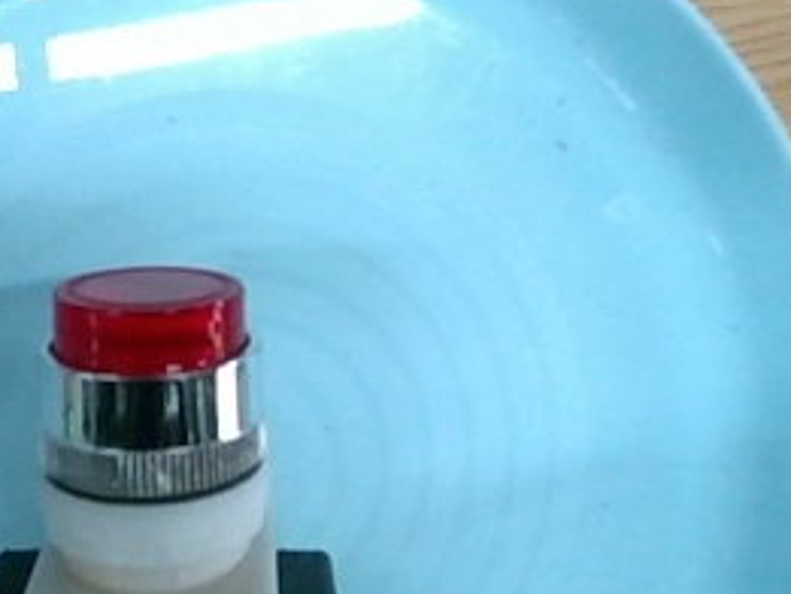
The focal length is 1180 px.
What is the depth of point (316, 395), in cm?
17.9
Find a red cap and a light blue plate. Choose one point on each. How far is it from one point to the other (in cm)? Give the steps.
Red cap: at (143, 316), depth ≈ 13.4 cm
Light blue plate: at (319, 59), depth ≈ 17.3 cm
Gap in the image plane ≈ 4.0 cm
Depth gap = 17.3 − 13.4 = 3.9 cm
Distance = √(gap in the image plane² + depth gap²) = √(4.0² + 3.9²) = 5.6 cm
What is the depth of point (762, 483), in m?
0.190
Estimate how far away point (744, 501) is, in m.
0.191
